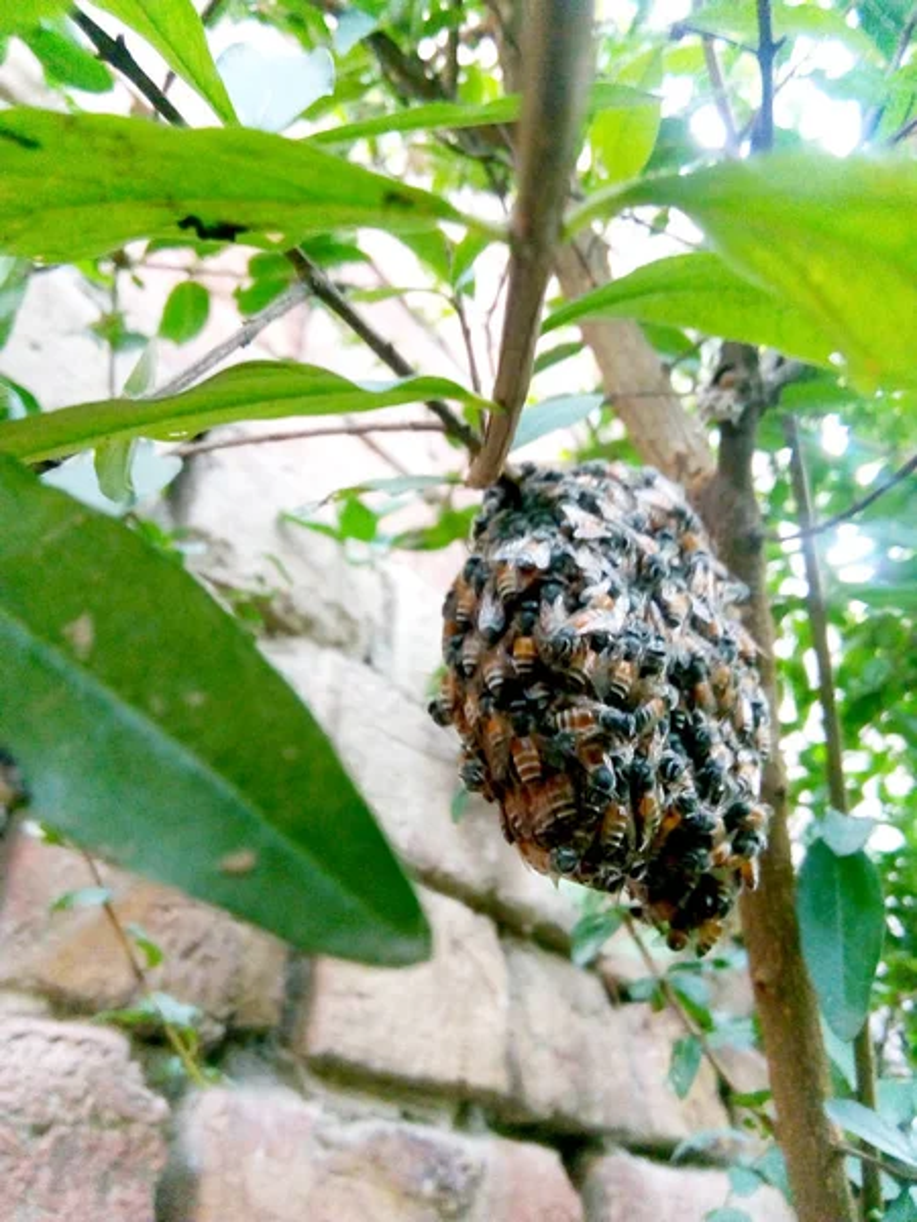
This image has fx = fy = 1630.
How far should the jaws open to grab the hanging nest? 2.3 inches
What's the end-to-end length of the hanging nest? 3.9 inches
closer to camera: the thin twig at x=306, y=434 or the green leaf at x=467, y=115? the green leaf
